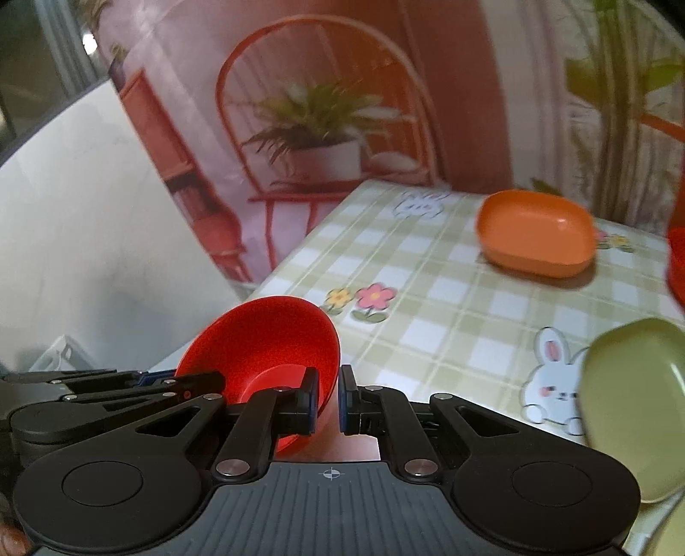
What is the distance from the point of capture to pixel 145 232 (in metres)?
0.925

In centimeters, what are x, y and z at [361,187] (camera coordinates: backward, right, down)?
(-55.9, 6.2, -20.3)

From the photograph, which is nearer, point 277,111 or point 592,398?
point 592,398

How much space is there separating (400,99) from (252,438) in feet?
1.631

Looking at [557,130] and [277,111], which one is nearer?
[557,130]

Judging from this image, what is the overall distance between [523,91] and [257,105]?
457mm

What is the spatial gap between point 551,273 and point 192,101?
70.4cm

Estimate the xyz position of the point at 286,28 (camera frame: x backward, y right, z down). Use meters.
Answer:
(-0.363, -0.064, -0.420)

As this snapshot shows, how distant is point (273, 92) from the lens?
479 mm

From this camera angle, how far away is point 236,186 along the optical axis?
2.358ft

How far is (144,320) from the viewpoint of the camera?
1087 mm

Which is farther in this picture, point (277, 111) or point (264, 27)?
point (277, 111)

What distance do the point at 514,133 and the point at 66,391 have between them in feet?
1.814

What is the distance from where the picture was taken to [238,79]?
47.1 cm

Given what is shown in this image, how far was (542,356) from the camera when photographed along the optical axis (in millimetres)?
228

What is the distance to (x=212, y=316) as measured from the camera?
1237mm

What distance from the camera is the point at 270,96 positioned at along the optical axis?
48.7cm

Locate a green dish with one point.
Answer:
[629,394]
